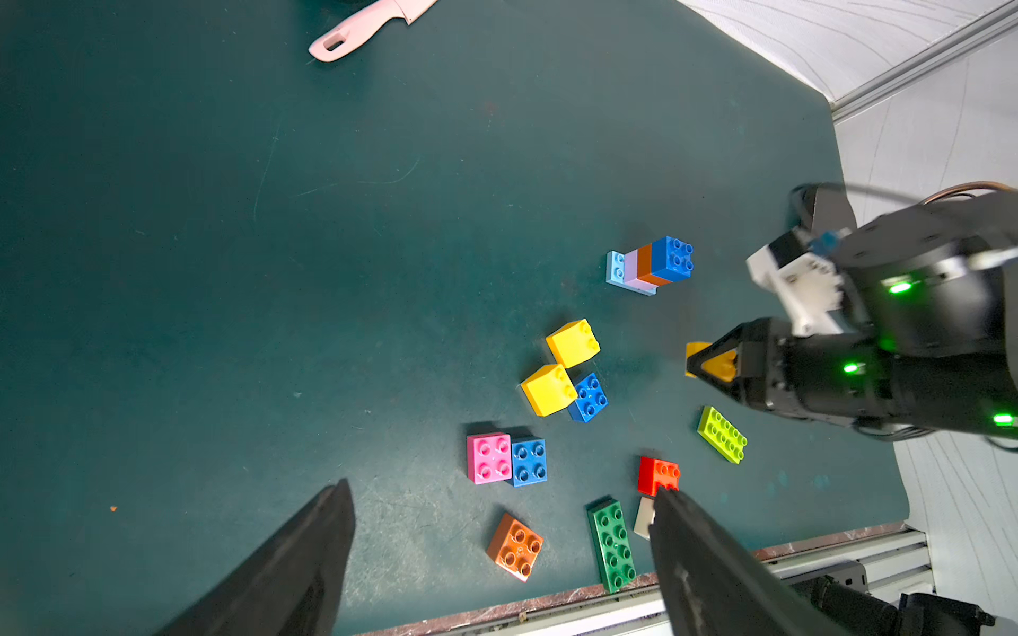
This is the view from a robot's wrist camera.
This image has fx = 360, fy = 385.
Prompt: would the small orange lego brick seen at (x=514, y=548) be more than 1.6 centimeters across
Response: Yep.

